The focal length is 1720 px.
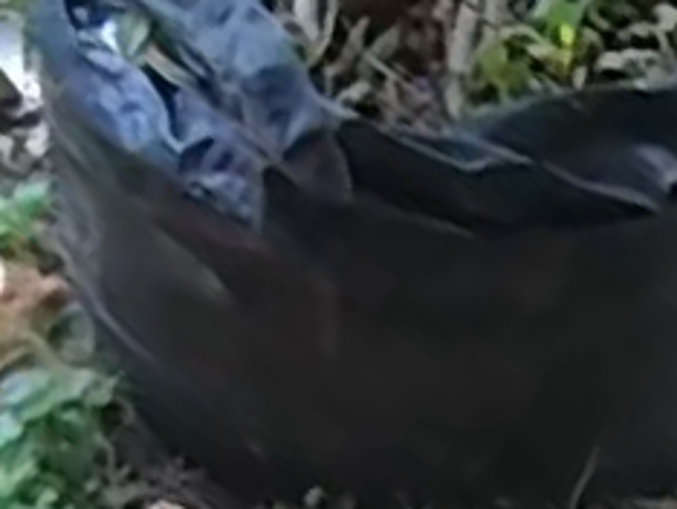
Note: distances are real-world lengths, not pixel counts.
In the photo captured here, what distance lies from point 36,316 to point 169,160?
0.775ft

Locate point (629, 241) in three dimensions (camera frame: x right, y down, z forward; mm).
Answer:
(129, -6, 761)

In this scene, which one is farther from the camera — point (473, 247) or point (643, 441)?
point (643, 441)

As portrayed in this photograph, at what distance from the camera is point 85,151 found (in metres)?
0.793

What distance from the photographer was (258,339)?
770 millimetres

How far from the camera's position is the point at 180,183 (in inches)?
27.89

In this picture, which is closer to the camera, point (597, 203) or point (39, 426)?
point (597, 203)

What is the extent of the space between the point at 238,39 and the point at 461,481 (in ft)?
0.811

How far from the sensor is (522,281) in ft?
2.454

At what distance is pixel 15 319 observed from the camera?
34.83 inches

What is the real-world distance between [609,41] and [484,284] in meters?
0.132

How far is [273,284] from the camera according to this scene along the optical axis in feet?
2.374

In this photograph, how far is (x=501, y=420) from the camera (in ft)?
2.569

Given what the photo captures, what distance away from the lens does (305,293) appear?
0.710 meters

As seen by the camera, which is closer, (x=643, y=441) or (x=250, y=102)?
(x=250, y=102)

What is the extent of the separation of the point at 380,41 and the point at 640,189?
14.7 cm

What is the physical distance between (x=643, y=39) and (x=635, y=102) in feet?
0.186

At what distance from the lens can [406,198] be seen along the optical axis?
2.208 feet

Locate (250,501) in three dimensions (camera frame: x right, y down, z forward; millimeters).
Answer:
(-44, 124, 868)

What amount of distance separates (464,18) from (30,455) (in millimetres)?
291

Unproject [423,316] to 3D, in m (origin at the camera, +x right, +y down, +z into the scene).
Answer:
(0.037, 0.027, 0.738)
